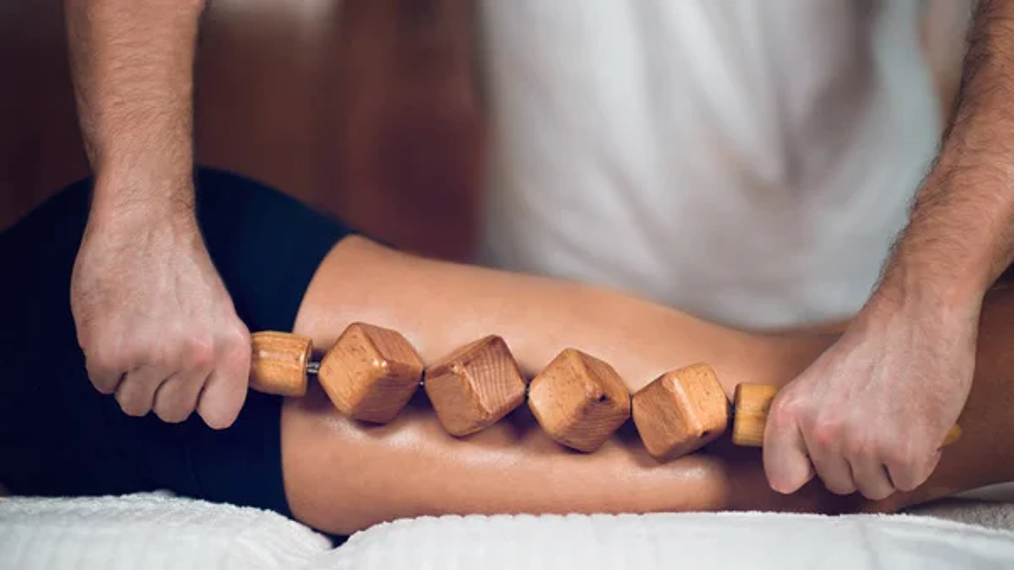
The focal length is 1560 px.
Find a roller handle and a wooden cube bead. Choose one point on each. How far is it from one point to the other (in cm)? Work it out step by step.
Roller handle: pixel (759, 410), depth: about 68.7 cm
Wooden cube bead: pixel (370, 372), depth: about 67.7 cm
Gap in the image plane: about 17.2 cm
Depth gap = 68.7 - 67.7 = 1.0 cm
Total distance = sqrt(gap in the image plane^2 + depth gap^2) = sqrt(17.2^2 + 1.0^2) = 17.2 cm
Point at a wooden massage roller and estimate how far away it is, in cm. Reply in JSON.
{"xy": [499, 389], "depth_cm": 69.1}
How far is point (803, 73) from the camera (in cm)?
94.5
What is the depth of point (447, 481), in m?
0.702
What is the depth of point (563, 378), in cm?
68.6
